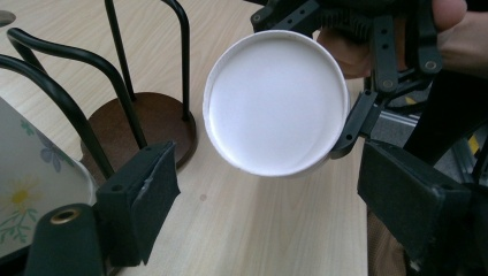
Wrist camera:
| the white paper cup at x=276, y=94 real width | 8.6cm |
